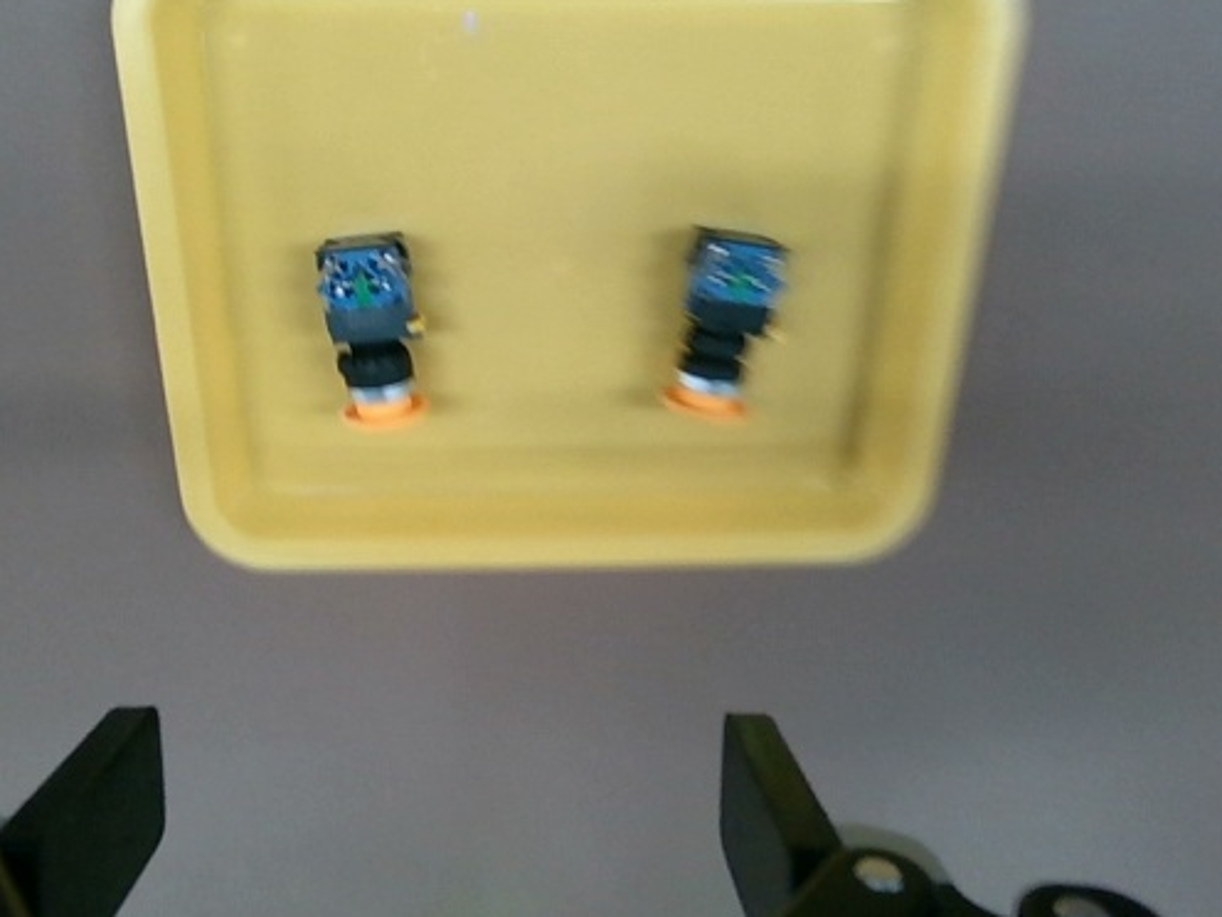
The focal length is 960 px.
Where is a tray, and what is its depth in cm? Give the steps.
Pixel: (560, 117)
Edges: (144, 246), (984, 246)
Apparent size = 984 - 144 = 840 px
Actual size: about 33.9 cm
Depth = focal length * actual size / apparent size = 960 * 33.9 / 840 = 38.7 cm
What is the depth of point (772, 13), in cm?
37.4
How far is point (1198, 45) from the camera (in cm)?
38.3
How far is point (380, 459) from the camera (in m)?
0.443
